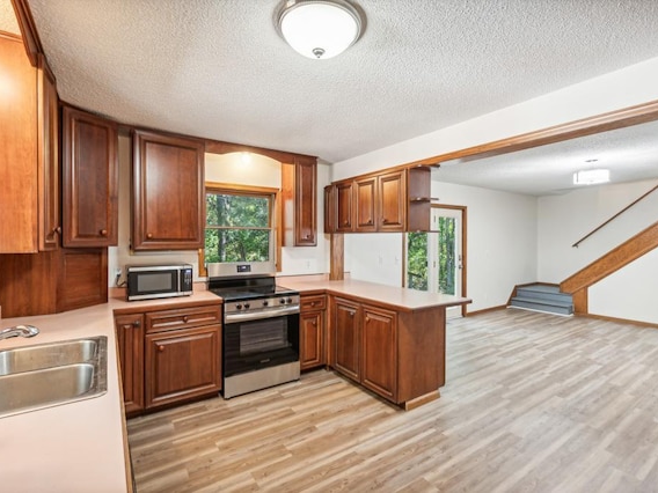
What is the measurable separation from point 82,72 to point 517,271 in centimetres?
759

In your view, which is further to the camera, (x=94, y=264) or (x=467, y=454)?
(x=94, y=264)

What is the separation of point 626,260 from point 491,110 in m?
5.43

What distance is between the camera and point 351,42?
61.5 inches

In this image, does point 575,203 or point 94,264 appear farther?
point 575,203

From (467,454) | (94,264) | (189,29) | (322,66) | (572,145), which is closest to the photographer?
(189,29)

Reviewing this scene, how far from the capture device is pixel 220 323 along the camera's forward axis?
9.63ft

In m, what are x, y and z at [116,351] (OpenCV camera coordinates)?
(-1.09, 0.54, 1.72)

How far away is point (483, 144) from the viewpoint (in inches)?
100

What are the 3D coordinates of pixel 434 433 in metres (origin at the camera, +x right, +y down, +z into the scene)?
(0.78, 1.38, 2.49)

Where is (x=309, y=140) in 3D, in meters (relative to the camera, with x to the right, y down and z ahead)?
(-0.19, -1.03, 3.28)

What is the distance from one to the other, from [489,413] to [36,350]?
3.10 m

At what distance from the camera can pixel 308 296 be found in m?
3.41

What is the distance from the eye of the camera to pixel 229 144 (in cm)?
334

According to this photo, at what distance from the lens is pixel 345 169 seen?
158 inches

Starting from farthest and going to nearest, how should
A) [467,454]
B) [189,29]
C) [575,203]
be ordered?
1. [575,203]
2. [467,454]
3. [189,29]

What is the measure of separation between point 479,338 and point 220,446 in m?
3.81

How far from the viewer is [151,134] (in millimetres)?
2894

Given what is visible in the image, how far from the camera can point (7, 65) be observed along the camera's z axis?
165 cm

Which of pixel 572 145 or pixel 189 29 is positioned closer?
pixel 189 29

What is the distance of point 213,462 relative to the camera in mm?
2158

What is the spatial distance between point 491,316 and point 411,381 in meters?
4.04

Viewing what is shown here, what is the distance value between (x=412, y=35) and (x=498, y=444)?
263cm
